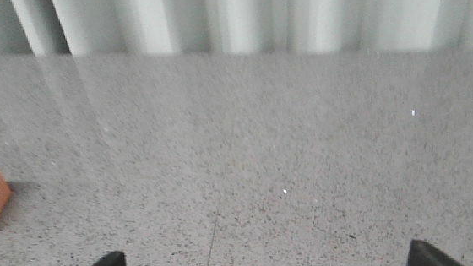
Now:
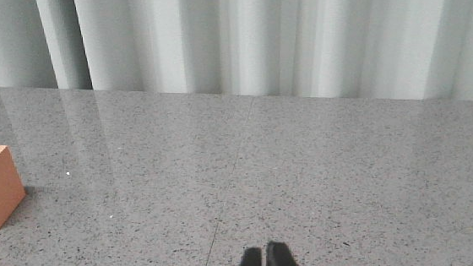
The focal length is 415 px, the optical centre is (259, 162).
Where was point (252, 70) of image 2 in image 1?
[243, 26]
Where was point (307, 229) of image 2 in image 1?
[311, 220]
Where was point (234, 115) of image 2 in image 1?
[226, 80]
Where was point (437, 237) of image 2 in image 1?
[447, 224]
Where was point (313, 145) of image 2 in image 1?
[313, 115]
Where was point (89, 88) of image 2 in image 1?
[67, 53]
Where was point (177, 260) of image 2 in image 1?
[176, 265]
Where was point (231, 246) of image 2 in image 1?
[232, 245]
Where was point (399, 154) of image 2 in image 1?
[406, 123]
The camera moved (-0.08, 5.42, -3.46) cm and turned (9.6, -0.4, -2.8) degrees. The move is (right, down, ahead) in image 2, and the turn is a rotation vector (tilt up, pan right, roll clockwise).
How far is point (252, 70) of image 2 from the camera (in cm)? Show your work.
Match in image 1: (243, 26)
Lens distortion: small
Corrected for the turn = (243, 26) rotated by (-9.6, 0.4, 2.8) degrees = (251, 99)
Disparity in y = 99 - 70 = 29 px
Pixels from centre = 99 - 162 = -63 px
Depth = (focal length × move down - pixels from centre × move ahead) / disparity = (415 × 5.42 - (-63) × (-3.46)) / 29 = (2249.3 - 217.98) / 29 = 2031.32 / 29 = 70.0 cm
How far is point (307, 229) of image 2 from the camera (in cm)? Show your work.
Match in image 1: (311, 220)
Lens distortion: small
Corrected for the turn = (311, 220) rotated by (-9.6, 0.4, 2.8) degrees = (311, 296)
Disparity in y = 296 - 229 = 67 px
Pixels from centre = 296 - 162 = 134 px
Depth = (focal length × move down - pixels from centre × move ahead) / disparity = (415 × 5.42 - 134 × (-3.46)) / 67 = (2249.3 - (-463.64)) / 67 = 2712.94 / 67 = 40.5 cm
